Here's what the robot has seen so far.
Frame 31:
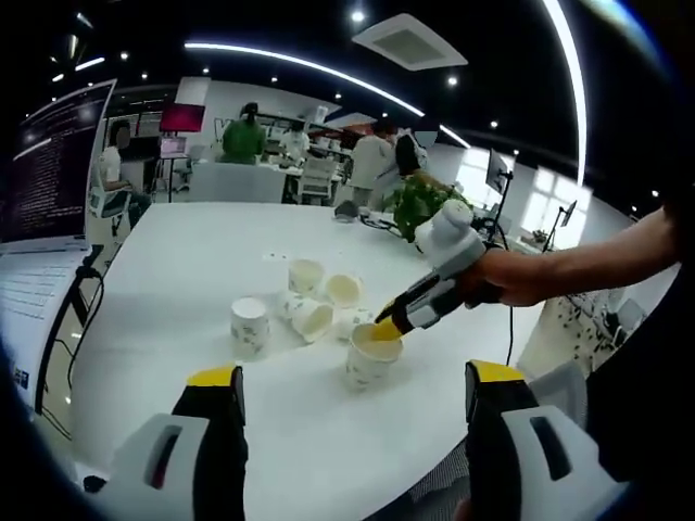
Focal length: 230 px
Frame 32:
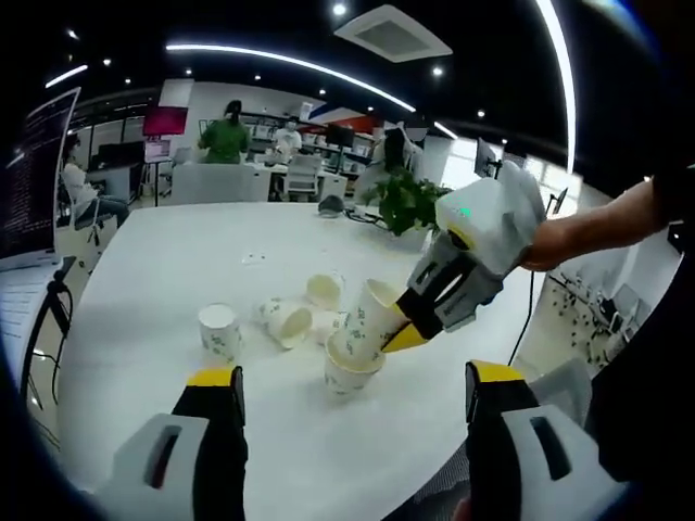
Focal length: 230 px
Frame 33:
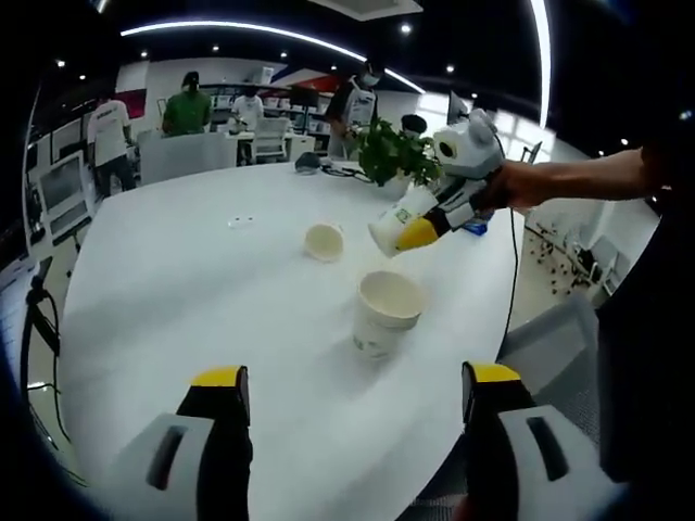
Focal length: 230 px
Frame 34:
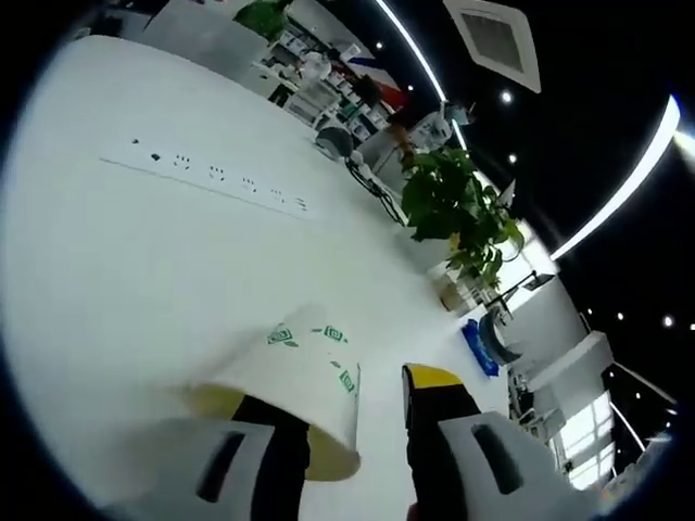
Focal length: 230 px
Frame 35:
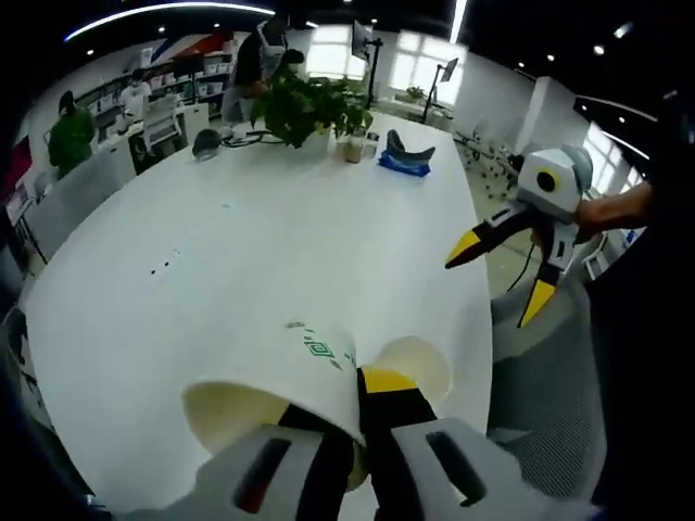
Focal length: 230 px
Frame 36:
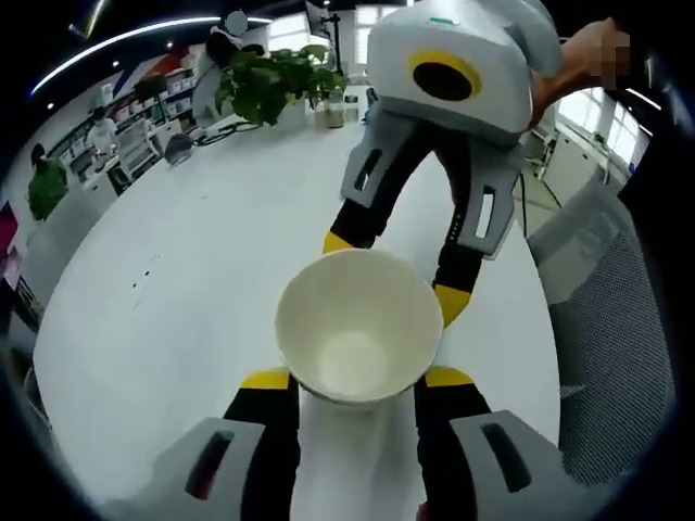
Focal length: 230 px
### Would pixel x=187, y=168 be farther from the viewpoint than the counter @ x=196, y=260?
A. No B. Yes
B

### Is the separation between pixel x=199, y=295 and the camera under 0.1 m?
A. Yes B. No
B

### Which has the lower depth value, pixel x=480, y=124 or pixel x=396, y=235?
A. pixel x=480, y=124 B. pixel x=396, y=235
A

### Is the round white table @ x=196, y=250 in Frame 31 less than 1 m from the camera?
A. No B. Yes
B

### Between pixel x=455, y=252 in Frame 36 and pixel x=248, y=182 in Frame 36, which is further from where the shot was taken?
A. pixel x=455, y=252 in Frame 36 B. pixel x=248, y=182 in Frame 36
B

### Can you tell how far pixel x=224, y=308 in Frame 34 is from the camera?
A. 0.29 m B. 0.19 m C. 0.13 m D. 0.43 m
C

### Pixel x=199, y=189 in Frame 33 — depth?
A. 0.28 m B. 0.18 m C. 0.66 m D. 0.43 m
C

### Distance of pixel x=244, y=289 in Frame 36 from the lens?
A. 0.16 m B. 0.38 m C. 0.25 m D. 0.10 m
C

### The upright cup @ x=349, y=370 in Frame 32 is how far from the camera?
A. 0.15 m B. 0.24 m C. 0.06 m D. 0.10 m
B

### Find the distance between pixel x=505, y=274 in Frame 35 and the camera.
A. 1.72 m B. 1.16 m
A

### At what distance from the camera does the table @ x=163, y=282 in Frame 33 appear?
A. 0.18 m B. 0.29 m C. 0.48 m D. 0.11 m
B

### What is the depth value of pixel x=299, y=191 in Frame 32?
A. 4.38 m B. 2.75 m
B

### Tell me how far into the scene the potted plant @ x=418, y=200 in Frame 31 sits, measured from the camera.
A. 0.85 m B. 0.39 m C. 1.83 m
A

